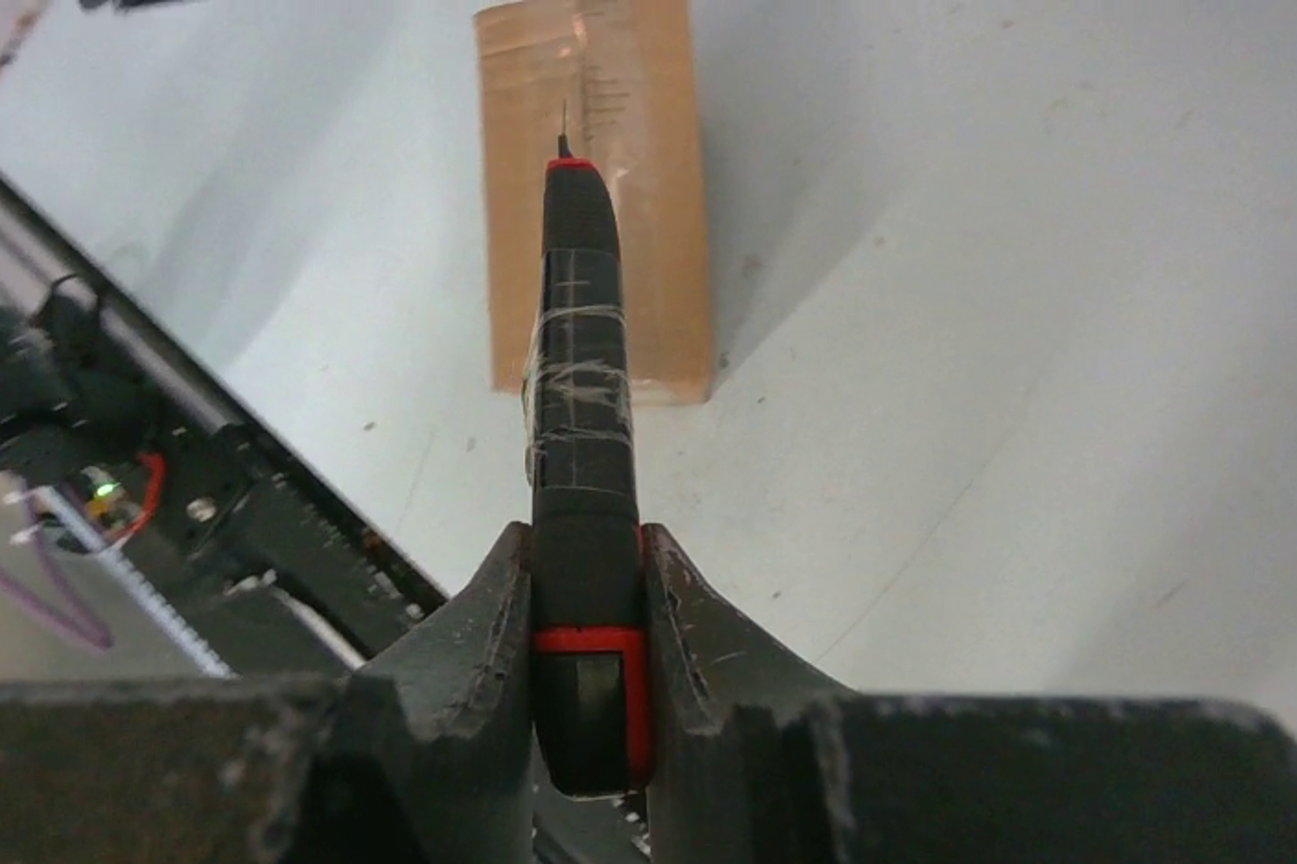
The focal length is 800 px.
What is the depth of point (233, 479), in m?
0.510
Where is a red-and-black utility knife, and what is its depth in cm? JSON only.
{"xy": [584, 553], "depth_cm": 12.2}
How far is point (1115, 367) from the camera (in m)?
0.419
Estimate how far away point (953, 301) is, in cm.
43.6
